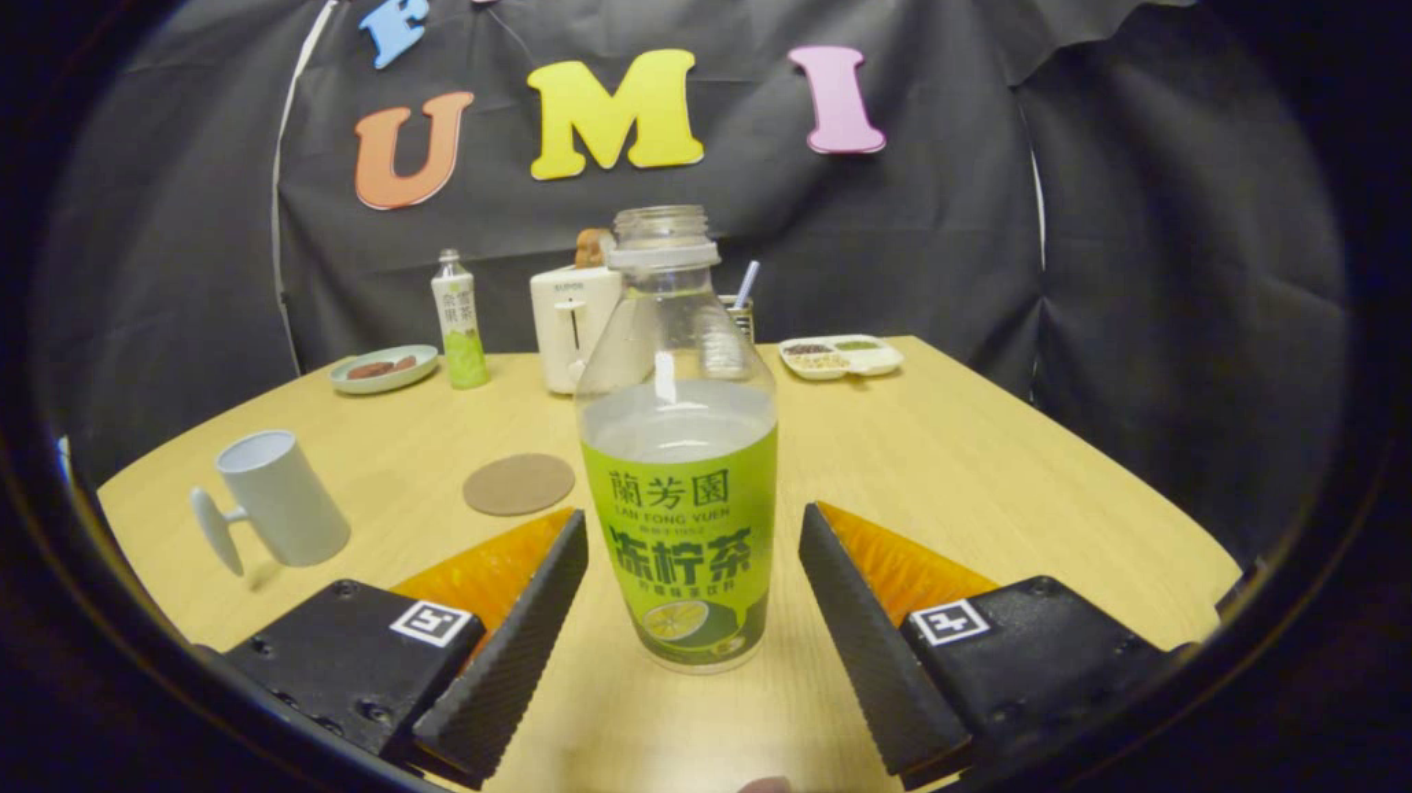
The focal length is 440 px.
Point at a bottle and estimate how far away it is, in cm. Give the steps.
Pixel: (677, 409)
Edges: (581, 439), (775, 439)
Size in pixels = 775 - 581 = 194 px
Real size ≈ 5.8 cm
Depth = focal length · real size / size in pixels = 440 · 5.8 / 194 = 13.2 cm
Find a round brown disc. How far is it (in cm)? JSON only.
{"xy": [518, 484], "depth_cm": 32.5}
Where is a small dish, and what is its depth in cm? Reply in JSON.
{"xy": [824, 358], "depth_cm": 57.5}
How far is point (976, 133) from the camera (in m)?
0.690
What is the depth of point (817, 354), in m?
0.589
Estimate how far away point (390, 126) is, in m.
0.701
